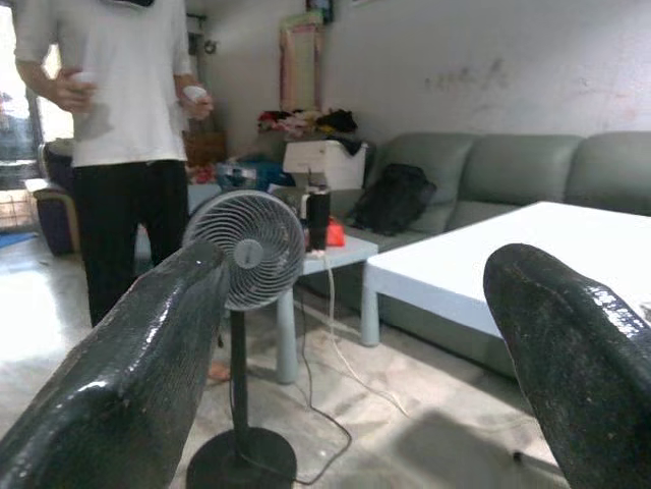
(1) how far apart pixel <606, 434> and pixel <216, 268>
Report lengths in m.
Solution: about 0.075 meters
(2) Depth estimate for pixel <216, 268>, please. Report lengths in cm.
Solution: about 8.7 centimeters
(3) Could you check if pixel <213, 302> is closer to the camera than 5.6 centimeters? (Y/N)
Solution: N
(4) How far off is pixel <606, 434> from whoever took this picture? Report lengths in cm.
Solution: about 6.3 centimeters
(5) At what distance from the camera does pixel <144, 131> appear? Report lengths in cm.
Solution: about 117.1 centimeters
